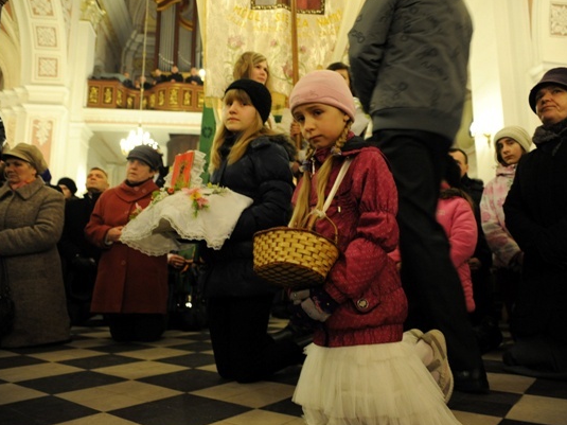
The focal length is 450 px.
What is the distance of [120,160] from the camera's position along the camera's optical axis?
1789cm

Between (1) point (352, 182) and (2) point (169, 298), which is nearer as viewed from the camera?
(1) point (352, 182)

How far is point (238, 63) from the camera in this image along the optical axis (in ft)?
9.22

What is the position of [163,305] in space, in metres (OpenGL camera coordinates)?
(-0.88, -0.69, -3.31)

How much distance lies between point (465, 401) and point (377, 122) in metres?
1.07

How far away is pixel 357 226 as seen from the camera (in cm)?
129

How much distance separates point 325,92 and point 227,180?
79 centimetres

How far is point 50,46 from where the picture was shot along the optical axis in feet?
37.4

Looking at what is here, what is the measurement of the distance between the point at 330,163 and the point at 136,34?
19.7 meters

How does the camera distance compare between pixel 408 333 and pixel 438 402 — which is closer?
pixel 438 402

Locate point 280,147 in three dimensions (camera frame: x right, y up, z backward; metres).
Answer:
(-0.01, 0.30, -2.07)

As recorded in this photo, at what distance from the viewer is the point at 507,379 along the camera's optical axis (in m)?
1.94

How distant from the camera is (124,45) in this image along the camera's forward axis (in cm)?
1859

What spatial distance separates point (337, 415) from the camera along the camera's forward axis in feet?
3.97

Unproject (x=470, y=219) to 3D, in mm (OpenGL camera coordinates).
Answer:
(1023, -40, -2434)

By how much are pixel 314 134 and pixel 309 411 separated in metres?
0.85

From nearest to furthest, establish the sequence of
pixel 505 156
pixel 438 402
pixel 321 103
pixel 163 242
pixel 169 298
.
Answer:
pixel 438 402, pixel 321 103, pixel 163 242, pixel 505 156, pixel 169 298

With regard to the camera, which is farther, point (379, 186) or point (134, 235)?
point (134, 235)

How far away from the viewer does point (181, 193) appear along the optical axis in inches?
69.9

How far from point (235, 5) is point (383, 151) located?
2392 mm

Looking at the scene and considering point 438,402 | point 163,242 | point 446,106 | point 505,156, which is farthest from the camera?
point 505,156

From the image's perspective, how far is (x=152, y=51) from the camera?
18.8 m

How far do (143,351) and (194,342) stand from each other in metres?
0.43
